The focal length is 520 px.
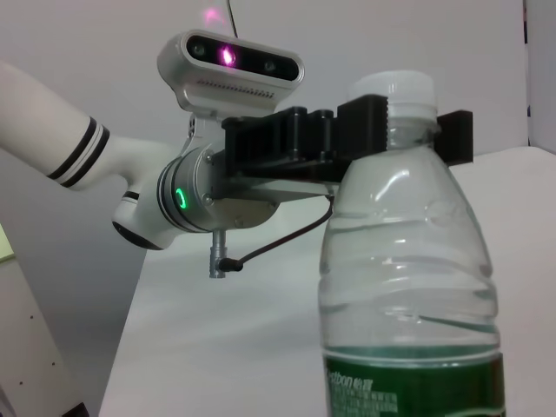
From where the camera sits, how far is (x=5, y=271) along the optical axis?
3.983 ft

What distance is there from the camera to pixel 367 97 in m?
0.168

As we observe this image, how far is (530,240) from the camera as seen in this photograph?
1.820ft

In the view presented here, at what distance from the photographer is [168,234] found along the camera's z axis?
16.43 inches

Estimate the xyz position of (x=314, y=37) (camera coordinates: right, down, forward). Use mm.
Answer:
(43, -238, 730)

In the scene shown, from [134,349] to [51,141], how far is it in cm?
22.2

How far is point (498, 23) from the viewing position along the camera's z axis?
0.742 meters

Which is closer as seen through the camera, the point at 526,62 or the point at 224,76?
the point at 224,76

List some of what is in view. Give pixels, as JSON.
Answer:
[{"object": "bottle", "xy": [409, 260]}]

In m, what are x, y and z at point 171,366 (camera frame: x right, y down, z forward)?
(-0.102, 0.142, 0.479)

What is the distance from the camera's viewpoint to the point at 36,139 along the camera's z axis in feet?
1.311

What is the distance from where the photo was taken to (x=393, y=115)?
6.69 inches

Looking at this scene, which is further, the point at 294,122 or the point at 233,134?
the point at 233,134

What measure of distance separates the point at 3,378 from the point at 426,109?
1440 millimetres

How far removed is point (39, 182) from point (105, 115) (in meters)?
0.141

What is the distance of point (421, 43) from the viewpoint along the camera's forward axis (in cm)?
74.4

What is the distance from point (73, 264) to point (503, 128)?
2.262 ft

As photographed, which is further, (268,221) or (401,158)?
(268,221)
